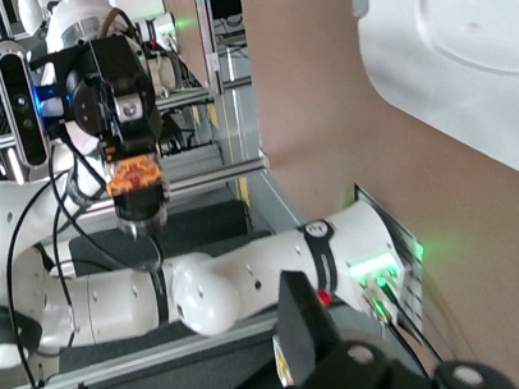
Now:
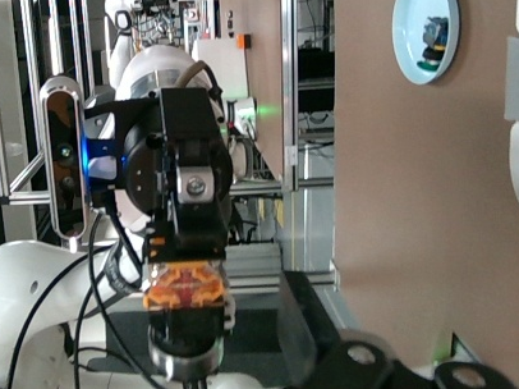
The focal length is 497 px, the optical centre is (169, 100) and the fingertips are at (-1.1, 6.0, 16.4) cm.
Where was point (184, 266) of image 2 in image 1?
[131, 162]
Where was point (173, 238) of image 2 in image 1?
[120, 146]
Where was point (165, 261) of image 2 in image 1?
[118, 160]
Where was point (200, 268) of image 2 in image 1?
[141, 160]
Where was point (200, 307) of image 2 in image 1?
[146, 187]
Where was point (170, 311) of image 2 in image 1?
[127, 193]
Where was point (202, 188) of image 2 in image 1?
[134, 109]
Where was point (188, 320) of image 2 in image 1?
[140, 197]
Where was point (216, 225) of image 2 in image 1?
[148, 132]
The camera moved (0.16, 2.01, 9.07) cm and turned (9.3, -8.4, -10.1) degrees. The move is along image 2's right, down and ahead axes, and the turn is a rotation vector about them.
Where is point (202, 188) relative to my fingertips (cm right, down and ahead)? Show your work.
Match in image 1: (134, 109)
Lens distortion: small
Corrected for the turn = (134, 109) rotated by (-9.3, 8.4, 10.1) degrees = (199, 190)
Disparity in x = 199 − 202 = -3 px, too small to triangulate
Depth by eye ≈ 22.7 cm
Right of the camera = (x − centre x) × depth / focal length = (202 − 169) × 22.7 / 497 = 1.5 cm
Down from the camera = (y − centre y) × depth / focal length = (188 − 100) × 22.7 / 497 = 4.0 cm
Offset = (right, down, depth) − fingertips = (1.5, 4.0, 22.7) − (-1.1, 6.0, 16.4) = (2.6, -2.0, 6.3) cm
Would closing now pinch that exact spot? no
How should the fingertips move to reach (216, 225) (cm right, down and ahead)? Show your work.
Match in image 1: (148, 132)
Lens distortion: small
Corrected for the turn = (148, 132) rotated by (-9.3, 8.4, 10.1) degrees = (208, 217)
Disparity in x = 208 − 216 = -8 px, too small to triangulate
Depth by eye ≈ 21.5 cm
Right of the camera = (x − centre x) × depth / focal length = (216 − 169) × 21.5 / 497 = 2.0 cm
Down from the camera = (y − centre y) × depth / focal length = (225 − 100) × 21.5 / 497 = 5.4 cm
Offset = (right, down, depth) − fingertips = (2.0, 5.4, 21.5) − (-1.1, 6.0, 16.4) = (3.1, -0.6, 5.1) cm
Would closing now pinch that exact spot? no
